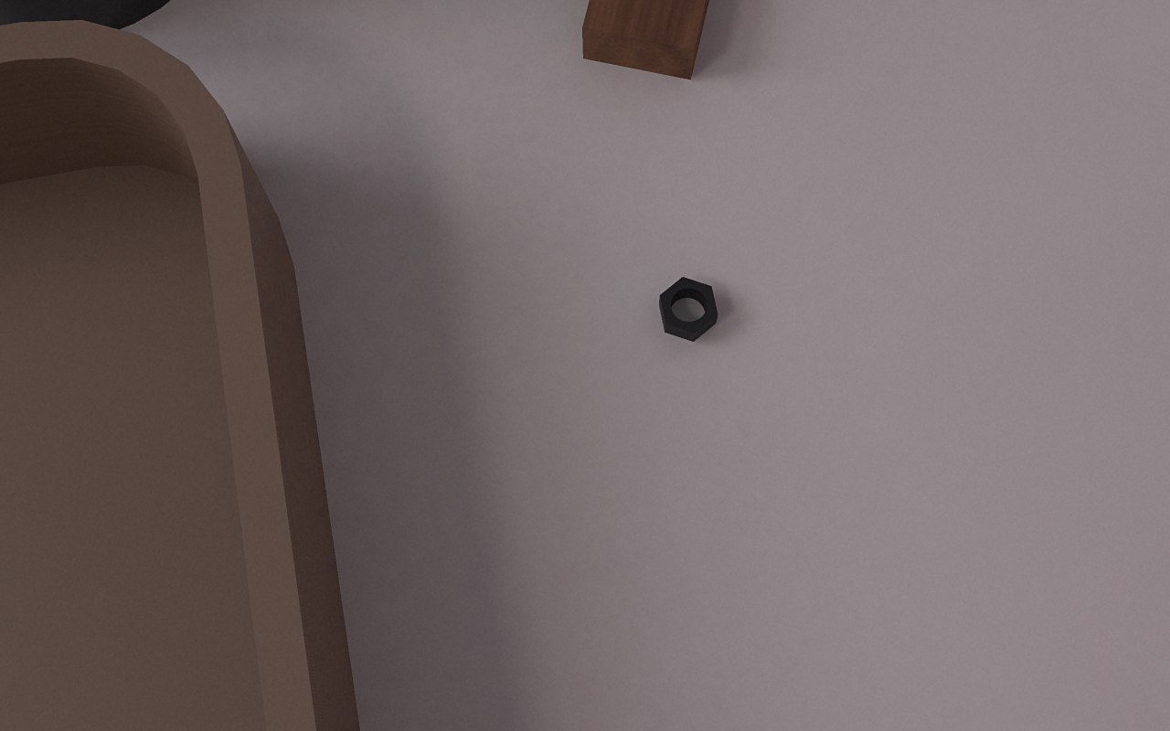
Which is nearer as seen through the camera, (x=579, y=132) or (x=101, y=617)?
(x=101, y=617)

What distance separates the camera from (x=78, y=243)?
0.282 meters

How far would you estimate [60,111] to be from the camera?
266mm

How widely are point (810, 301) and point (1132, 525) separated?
6.9 cm

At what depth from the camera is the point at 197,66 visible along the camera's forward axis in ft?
0.974

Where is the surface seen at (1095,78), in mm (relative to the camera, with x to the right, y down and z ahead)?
(99, -55, 293)

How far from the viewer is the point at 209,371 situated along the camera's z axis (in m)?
0.274

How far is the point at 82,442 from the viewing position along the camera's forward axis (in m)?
0.270

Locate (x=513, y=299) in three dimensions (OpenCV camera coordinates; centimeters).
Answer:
(-1.3, -1.2, 28.1)

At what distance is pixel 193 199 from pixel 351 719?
0.102 meters

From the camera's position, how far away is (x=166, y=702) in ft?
0.840

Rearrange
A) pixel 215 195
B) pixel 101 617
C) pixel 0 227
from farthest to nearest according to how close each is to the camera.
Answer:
pixel 0 227
pixel 101 617
pixel 215 195

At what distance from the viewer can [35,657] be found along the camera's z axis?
259 mm

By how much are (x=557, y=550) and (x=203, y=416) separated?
0.222 feet

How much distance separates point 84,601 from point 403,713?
0.058 m

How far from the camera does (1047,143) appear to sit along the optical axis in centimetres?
28.9

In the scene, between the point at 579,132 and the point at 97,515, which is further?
the point at 579,132

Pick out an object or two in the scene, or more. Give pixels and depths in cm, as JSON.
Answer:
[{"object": "nut", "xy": [692, 292], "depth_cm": 27.8}]
